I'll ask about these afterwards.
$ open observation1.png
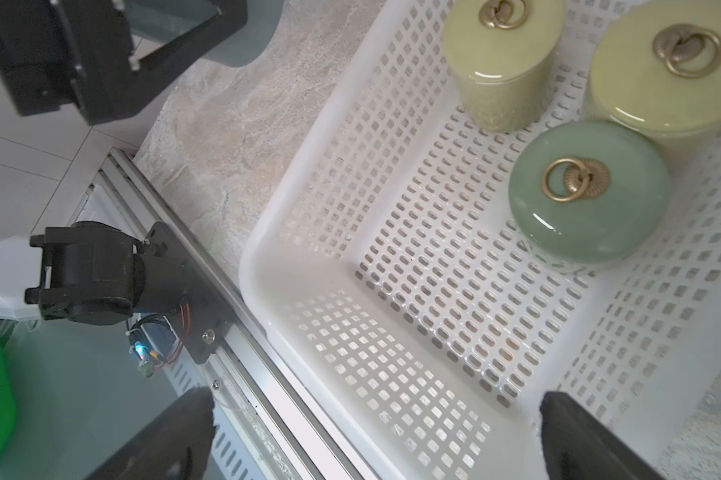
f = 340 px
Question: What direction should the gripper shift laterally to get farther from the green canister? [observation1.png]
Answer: Left.

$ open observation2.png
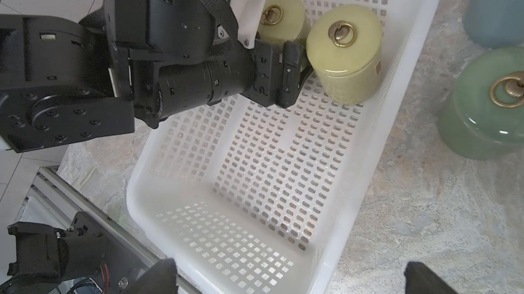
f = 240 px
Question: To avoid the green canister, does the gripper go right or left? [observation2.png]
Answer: Left.

